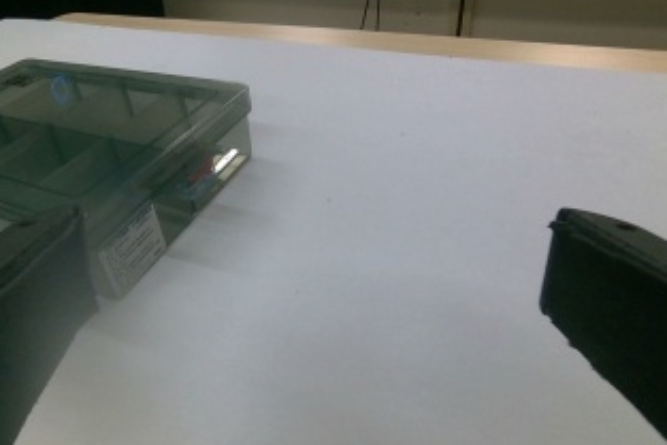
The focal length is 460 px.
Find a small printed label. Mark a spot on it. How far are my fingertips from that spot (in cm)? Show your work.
Where the fingertips would meet: at (308, 217), depth: about 11.2 cm
Small printed label: at (133, 250), depth: about 20.4 cm
Forward = object depth - fingertip depth = 20.4 - 11.2 = 9.2 cm
Right of the fingertips: about -7.0 cm
Down from the fingertips: about 2.0 cm
Distance = sqrt(forward^2 + right^2 + down^2) = sqrt(9.2^2 + (-7.0)^2 + 2.0^2) = 11.7 cm
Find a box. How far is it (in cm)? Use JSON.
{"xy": [118, 143], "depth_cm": 22.8}
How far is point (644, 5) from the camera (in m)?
1.179
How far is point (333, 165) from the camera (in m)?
0.270
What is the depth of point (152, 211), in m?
0.209
